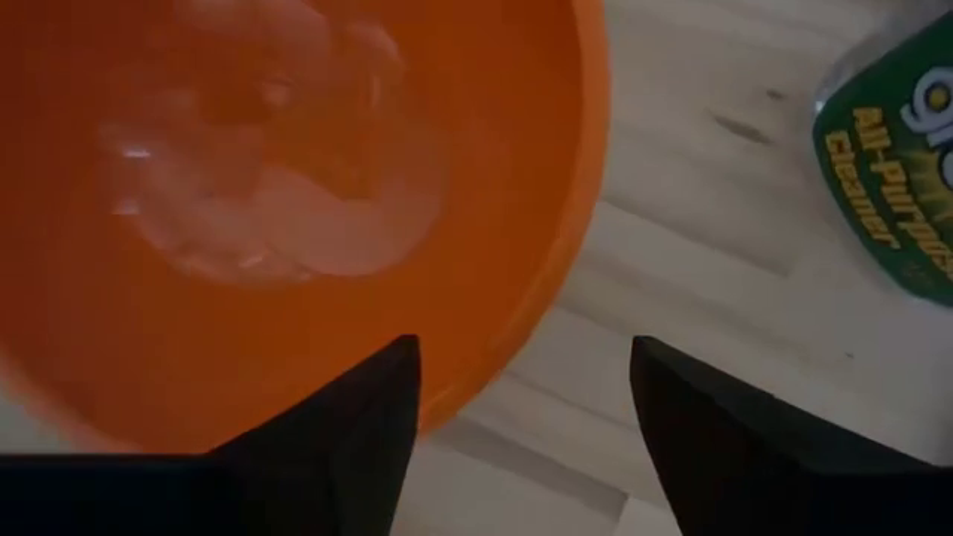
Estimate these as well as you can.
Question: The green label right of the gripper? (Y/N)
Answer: Y

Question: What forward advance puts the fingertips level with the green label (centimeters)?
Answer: 6.5cm

